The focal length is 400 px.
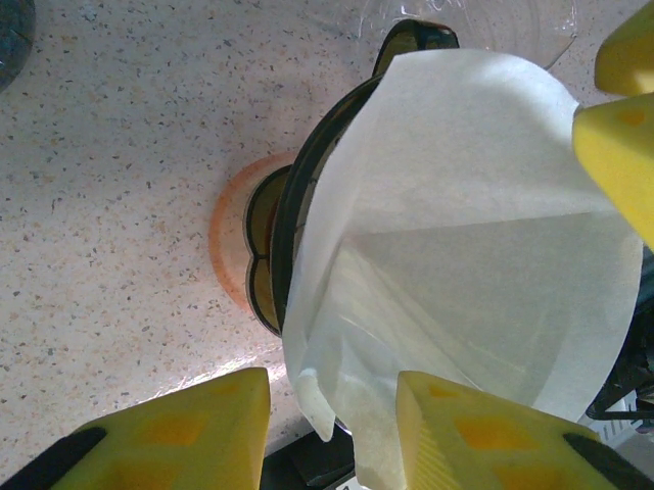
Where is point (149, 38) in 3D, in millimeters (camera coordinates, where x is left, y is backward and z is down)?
(99, -221, -116)

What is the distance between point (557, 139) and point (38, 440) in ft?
0.898

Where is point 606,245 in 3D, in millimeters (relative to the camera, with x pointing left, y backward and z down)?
(-84, -118, 0)

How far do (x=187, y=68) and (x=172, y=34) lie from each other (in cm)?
2.0

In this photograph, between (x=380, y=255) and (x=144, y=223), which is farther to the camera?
(x=144, y=223)

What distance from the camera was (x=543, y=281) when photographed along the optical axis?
0.415ft

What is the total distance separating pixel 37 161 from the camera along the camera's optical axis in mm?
204

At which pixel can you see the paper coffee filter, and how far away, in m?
(460,256), 0.141 m

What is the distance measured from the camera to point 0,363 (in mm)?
202

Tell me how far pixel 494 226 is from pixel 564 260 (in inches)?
0.94

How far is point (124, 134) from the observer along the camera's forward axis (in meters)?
0.218

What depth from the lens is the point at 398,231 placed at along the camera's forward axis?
0.151 metres

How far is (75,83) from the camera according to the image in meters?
0.209

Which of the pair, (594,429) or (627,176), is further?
(594,429)

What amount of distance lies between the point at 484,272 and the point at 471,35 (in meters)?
0.248

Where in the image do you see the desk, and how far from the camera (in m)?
(103, 153), 0.215 m

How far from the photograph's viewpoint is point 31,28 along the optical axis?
7.34 inches

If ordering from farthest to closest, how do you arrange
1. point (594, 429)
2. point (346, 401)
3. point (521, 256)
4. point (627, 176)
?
point (594, 429)
point (521, 256)
point (346, 401)
point (627, 176)

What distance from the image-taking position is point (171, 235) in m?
0.230
